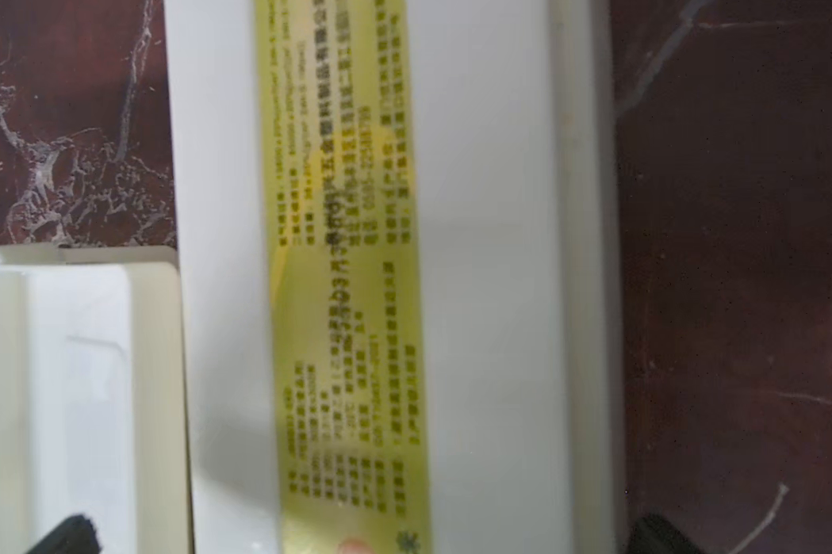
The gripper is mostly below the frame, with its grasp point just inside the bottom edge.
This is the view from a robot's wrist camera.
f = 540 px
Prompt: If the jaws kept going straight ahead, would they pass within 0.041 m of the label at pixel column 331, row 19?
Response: No

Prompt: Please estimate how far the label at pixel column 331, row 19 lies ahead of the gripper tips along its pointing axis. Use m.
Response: 0.03 m forward.

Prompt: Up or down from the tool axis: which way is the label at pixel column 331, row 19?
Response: Up.

